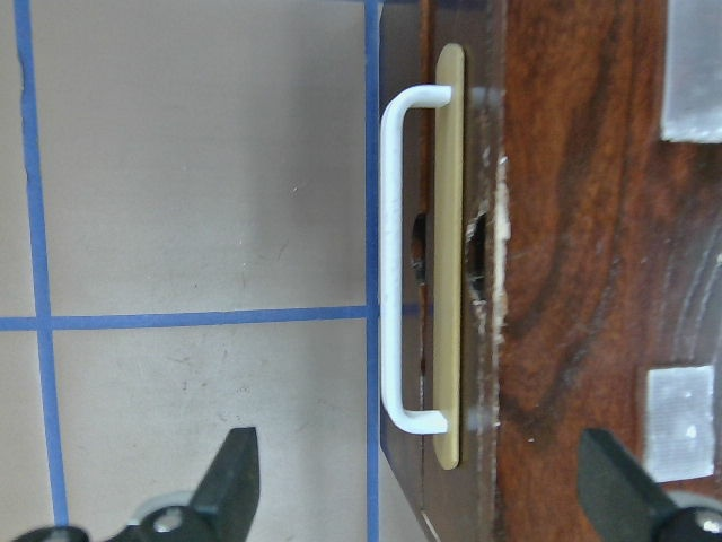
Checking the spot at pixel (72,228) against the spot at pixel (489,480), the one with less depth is the spot at pixel (489,480).
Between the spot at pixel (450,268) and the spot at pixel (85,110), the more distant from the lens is the spot at pixel (85,110).
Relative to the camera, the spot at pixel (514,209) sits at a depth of two hundred four millimetres.
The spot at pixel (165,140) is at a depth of three hundred seventy-three millimetres.
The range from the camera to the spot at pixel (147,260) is three hundred seventy-nine millimetres.
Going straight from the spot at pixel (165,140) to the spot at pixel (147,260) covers eighty-seven millimetres.
